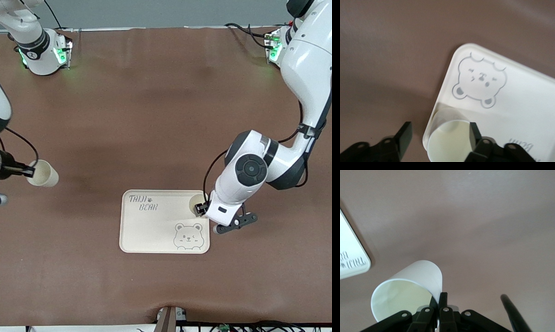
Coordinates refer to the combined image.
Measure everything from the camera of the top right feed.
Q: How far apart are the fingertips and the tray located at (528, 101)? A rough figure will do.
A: 21 cm
